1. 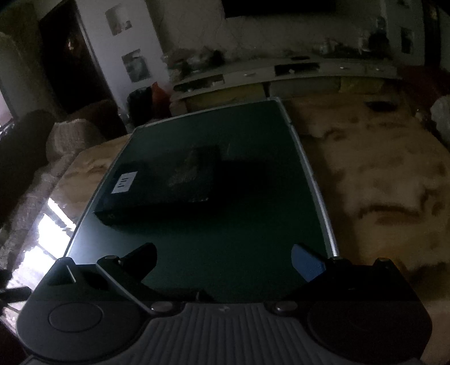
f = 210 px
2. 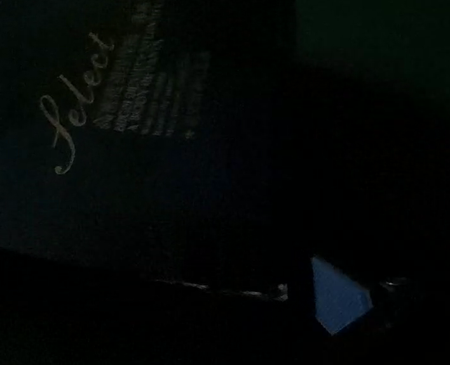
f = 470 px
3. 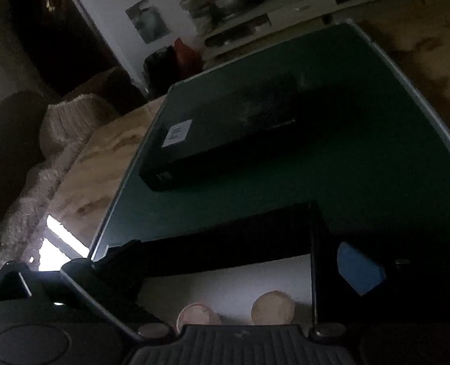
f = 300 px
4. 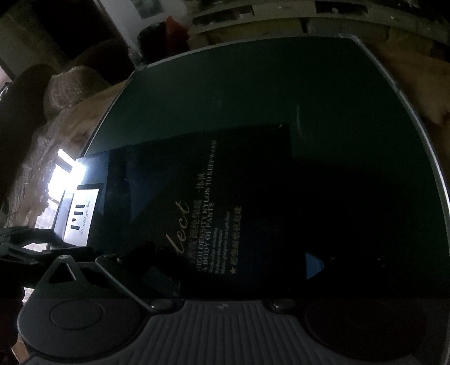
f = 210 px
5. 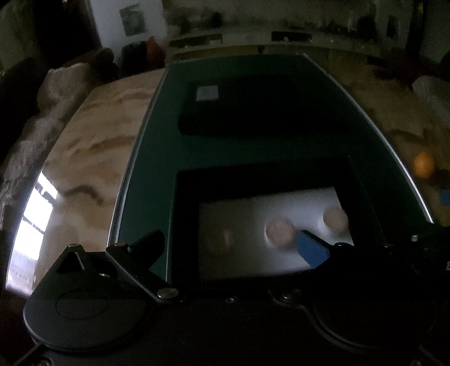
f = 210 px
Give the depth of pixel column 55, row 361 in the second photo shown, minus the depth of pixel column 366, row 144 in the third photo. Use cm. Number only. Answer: -19
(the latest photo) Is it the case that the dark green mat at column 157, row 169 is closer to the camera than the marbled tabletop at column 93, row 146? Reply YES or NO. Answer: YES.
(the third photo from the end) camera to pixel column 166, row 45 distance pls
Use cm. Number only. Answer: 210
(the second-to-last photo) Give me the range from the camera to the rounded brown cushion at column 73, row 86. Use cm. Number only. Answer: 85
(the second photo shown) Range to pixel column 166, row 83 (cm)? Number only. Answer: 15
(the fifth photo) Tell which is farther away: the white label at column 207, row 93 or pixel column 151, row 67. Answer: pixel column 151, row 67
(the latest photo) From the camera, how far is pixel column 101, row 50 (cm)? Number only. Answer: 110
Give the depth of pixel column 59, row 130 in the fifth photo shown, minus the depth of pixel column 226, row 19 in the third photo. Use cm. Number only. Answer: -107
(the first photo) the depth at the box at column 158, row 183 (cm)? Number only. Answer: 40
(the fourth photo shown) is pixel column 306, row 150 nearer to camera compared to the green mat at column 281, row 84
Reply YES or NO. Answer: YES.
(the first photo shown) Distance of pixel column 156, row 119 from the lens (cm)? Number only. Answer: 190
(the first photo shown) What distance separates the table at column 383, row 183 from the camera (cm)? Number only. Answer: 34
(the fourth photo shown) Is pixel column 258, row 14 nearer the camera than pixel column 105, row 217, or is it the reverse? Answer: pixel column 105, row 217
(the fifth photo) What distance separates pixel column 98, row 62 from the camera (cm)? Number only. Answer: 104
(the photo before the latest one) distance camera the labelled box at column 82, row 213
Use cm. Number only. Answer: 18
